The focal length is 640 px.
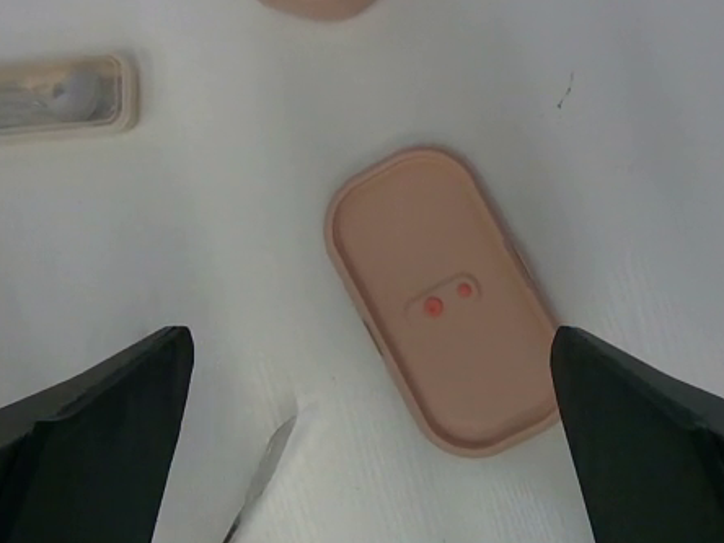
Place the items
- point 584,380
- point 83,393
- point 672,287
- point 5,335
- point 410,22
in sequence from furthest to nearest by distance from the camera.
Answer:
point 5,335 > point 410,22 > point 672,287 > point 584,380 > point 83,393

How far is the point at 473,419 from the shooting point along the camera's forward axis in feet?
1.253

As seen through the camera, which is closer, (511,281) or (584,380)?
(584,380)

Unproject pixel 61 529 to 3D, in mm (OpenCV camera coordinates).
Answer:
(-42, 36, 91)

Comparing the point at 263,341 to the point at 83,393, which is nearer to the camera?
the point at 83,393

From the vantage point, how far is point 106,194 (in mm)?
430

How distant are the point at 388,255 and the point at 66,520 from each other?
30.9cm

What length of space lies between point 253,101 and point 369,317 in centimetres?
15.8

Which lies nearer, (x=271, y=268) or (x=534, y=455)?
(x=534, y=455)

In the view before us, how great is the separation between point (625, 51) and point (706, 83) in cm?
5.0

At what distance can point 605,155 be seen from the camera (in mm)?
373

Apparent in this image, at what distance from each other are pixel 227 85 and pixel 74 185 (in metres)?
0.126

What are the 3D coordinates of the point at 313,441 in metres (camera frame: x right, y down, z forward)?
(-0.030, 0.106, 0.403)

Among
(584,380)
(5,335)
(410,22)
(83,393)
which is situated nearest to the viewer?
(83,393)

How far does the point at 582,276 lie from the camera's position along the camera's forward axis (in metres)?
0.374

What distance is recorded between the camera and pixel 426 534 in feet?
1.278

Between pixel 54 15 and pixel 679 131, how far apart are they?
0.415m

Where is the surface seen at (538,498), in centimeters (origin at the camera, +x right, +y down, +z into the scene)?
(10.5, 13.4, 37.8)

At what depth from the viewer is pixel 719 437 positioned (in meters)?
0.082

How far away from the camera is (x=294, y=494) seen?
0.405 meters

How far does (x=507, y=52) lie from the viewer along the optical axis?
1.258 ft

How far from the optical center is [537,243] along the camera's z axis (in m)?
0.379

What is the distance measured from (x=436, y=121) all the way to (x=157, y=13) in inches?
7.96
